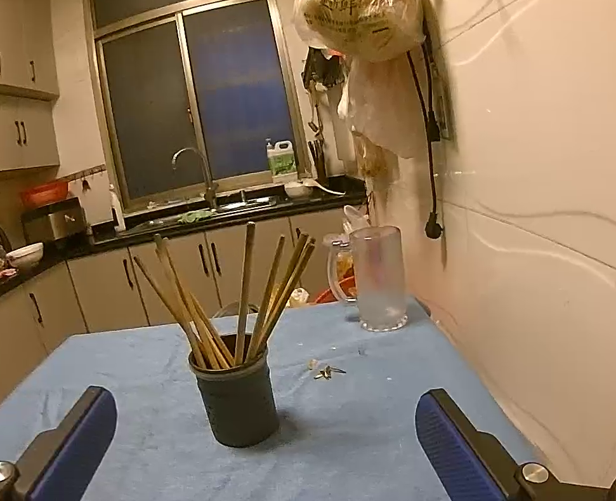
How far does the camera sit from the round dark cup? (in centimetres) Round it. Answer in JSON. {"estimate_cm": 35}
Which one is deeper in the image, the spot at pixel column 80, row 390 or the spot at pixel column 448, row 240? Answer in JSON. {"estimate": "spot at pixel column 448, row 240"}
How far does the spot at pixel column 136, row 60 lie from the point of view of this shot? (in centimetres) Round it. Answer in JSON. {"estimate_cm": 198}
